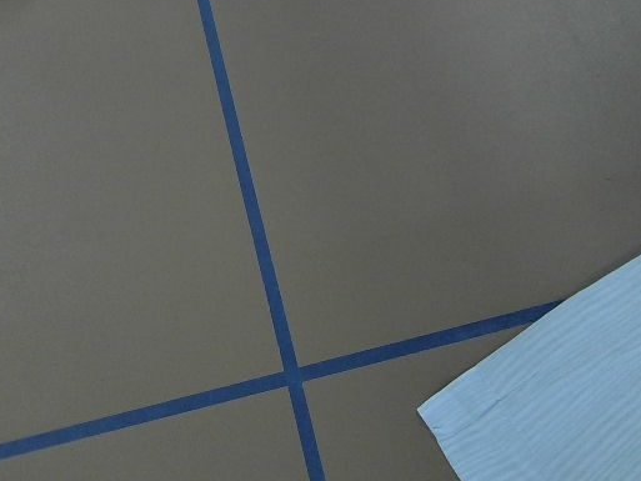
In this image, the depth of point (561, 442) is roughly 15 inches.
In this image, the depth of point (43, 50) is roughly 18 inches.
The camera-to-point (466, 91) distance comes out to 18 inches.
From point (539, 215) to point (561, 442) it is 6 inches.
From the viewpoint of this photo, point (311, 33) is 18 inches away.
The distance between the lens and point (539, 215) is 17 inches.
